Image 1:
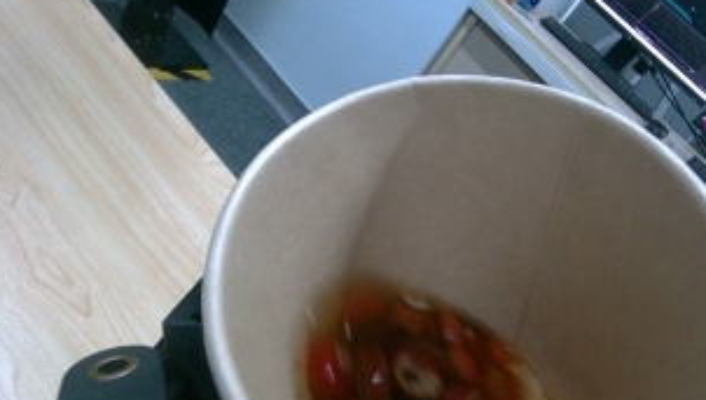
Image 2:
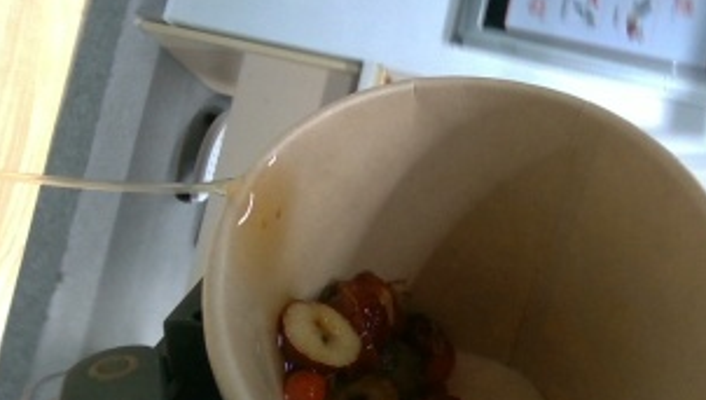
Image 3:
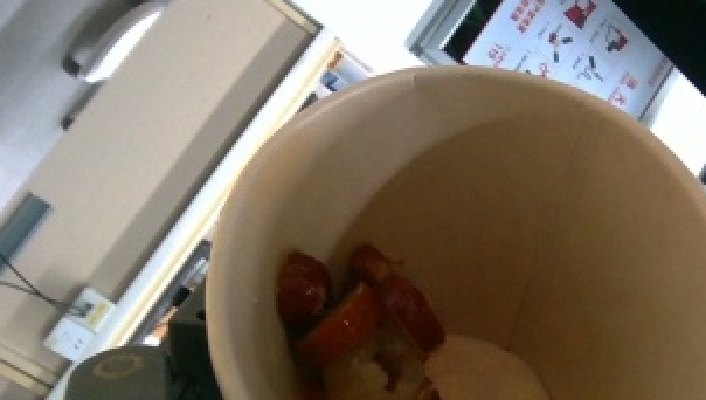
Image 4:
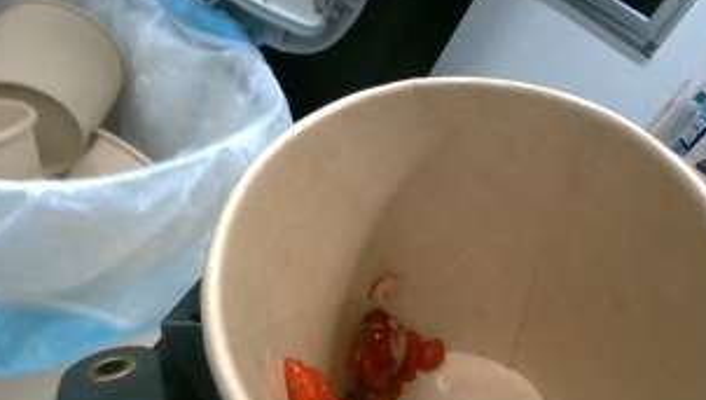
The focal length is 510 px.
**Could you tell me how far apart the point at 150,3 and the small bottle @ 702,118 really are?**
~140.6 centimetres

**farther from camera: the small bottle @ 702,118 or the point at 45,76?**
the small bottle @ 702,118

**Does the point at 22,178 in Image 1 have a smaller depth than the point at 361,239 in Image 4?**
no

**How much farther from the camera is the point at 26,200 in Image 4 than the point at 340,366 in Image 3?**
6.7 centimetres

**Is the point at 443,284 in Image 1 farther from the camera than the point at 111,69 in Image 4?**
no

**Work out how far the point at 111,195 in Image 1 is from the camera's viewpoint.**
~42.4 centimetres

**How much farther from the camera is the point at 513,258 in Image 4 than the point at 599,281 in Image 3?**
2.5 centimetres

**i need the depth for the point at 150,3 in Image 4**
~31.8 centimetres

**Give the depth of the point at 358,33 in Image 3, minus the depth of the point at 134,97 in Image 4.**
113.5 centimetres

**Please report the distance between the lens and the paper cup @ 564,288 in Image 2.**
~11.5 centimetres

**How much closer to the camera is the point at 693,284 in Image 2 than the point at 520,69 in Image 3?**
145.1 centimetres

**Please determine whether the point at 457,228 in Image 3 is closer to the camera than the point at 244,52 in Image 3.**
yes

